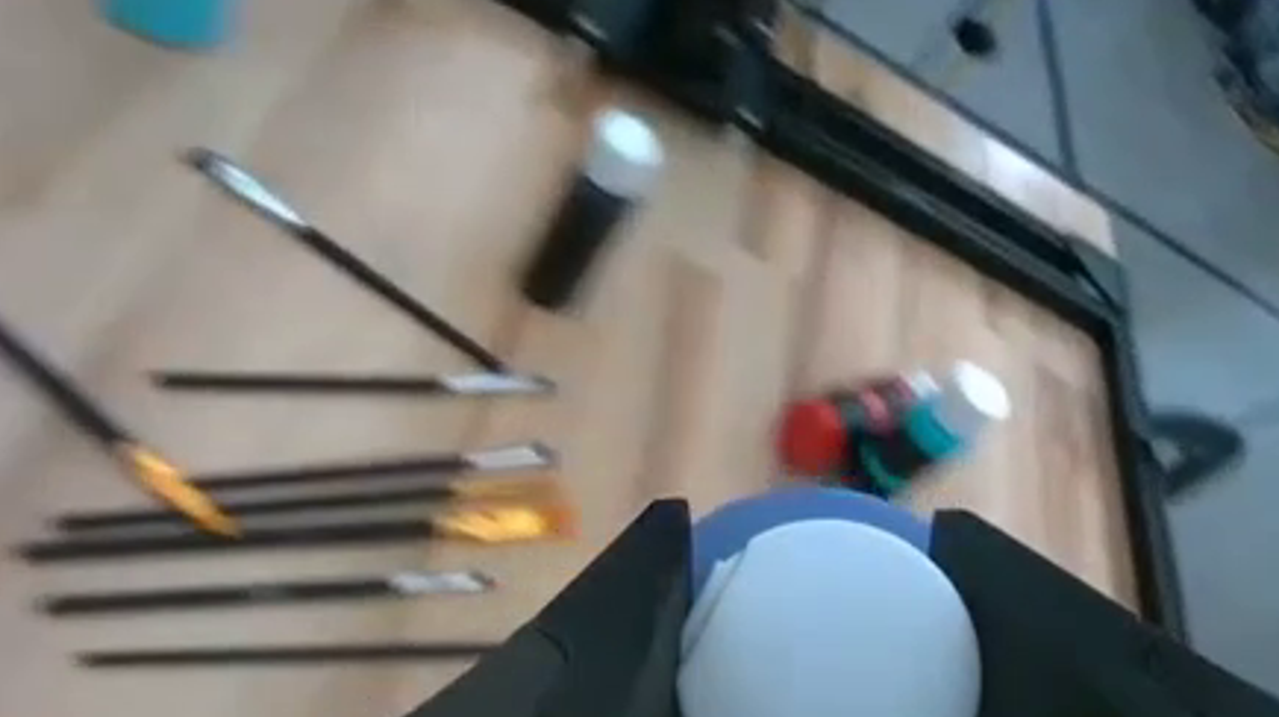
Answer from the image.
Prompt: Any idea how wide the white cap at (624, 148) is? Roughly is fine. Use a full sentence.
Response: Width-wise, the white cap at (624, 148) comes in at 1 inch.

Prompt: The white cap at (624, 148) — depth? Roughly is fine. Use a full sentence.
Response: By my estimate, the white cap at (624, 148) is 15 inches from the camera.

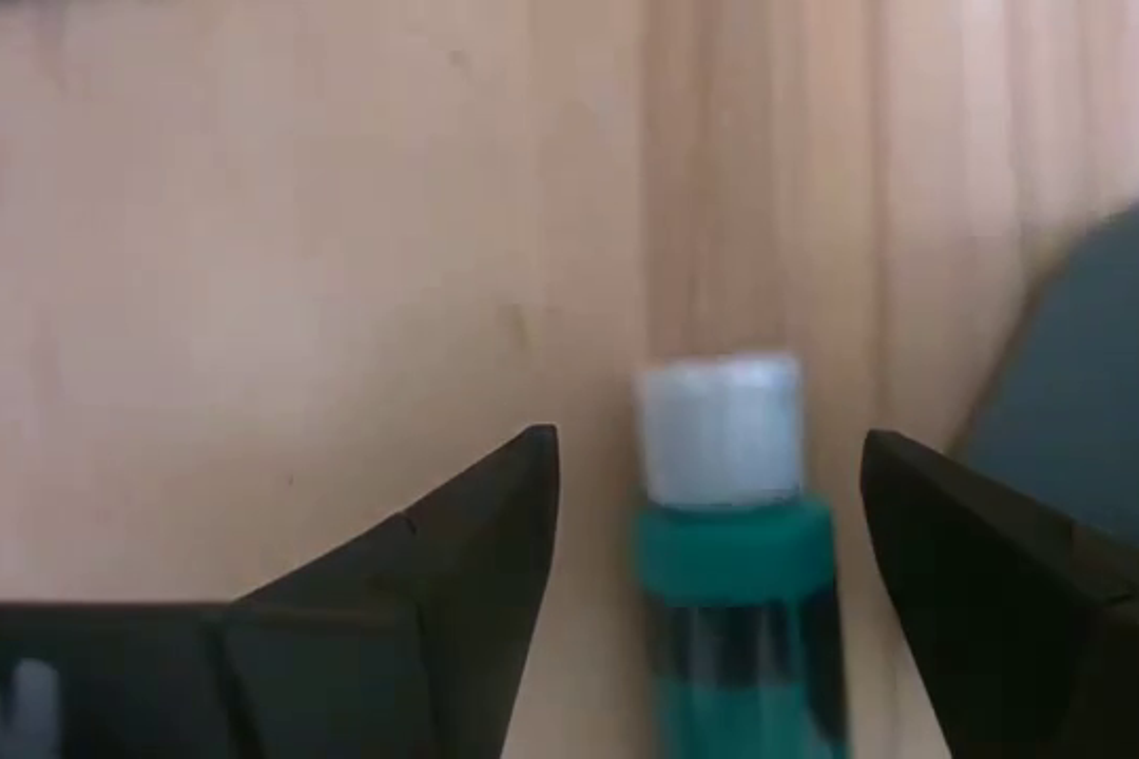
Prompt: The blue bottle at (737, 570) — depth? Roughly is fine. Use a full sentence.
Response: By my estimate, the blue bottle at (737, 570) is 4 inches from the camera.

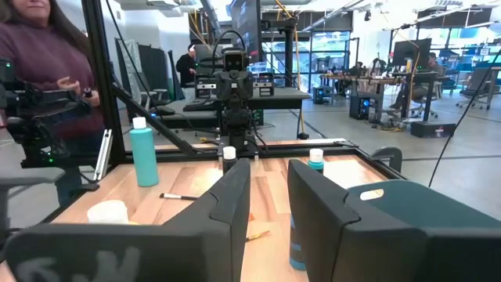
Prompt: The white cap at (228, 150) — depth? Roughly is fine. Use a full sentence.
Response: By my estimate, the white cap at (228, 150) is 21 inches from the camera.

